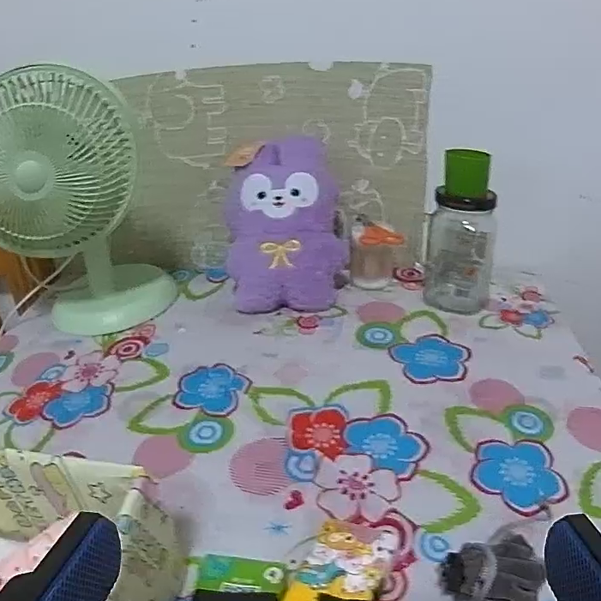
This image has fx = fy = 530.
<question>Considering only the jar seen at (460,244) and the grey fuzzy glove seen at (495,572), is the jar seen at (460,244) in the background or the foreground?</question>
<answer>the background</answer>
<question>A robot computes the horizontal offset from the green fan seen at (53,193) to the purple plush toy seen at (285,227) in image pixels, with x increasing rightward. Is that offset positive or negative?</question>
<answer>positive</answer>
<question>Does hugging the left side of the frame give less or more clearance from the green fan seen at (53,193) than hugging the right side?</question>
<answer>less</answer>
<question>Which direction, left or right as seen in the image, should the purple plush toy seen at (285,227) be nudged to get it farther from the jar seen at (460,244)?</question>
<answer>left</answer>
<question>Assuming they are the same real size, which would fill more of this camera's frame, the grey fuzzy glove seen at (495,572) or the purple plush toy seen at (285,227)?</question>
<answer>the grey fuzzy glove</answer>
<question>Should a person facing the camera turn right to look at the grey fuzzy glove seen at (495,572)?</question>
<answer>no</answer>
